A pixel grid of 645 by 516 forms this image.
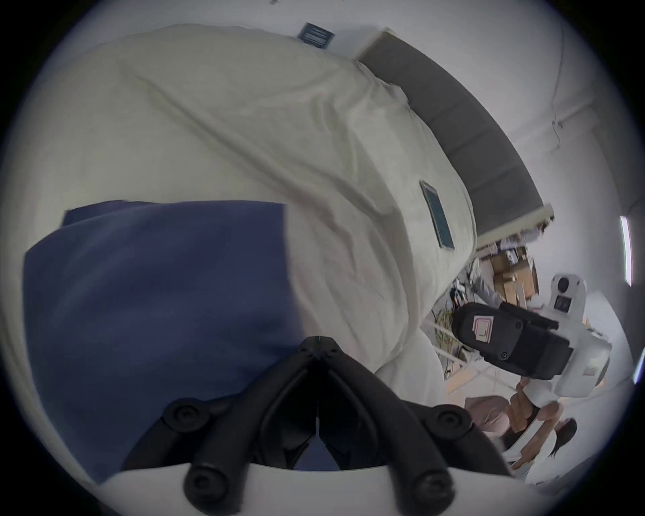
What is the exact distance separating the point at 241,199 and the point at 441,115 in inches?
32.09

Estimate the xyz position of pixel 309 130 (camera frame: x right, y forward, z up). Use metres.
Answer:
(-0.018, 0.222, 0.175)

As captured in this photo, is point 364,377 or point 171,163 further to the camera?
point 171,163

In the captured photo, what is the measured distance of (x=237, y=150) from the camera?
15.5cm

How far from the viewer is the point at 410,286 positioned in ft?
0.734

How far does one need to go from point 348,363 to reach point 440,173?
60.2 centimetres

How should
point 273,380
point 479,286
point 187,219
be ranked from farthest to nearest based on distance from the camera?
point 479,286 → point 187,219 → point 273,380

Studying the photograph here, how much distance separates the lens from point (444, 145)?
1.784ft

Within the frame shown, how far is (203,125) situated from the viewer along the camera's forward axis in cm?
13.9

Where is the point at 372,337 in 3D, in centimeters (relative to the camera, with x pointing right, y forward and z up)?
(5.0, 17.8, -7.9)

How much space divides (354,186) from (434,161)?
440mm

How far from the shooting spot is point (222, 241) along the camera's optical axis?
0.409 ft

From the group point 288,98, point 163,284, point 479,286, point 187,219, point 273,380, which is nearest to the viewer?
point 273,380

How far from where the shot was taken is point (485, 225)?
51.7 centimetres

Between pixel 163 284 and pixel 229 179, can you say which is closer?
pixel 163 284

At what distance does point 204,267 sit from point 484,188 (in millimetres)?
788

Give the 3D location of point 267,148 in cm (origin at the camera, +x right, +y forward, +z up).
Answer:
(-5.8, 17.5, 11.6)

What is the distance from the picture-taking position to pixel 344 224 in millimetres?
197

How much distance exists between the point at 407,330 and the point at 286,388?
0.202 meters

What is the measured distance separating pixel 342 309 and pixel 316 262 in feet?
0.159

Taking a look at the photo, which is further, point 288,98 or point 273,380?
point 288,98

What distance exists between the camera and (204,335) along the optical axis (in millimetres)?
100

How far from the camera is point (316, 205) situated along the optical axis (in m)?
0.186
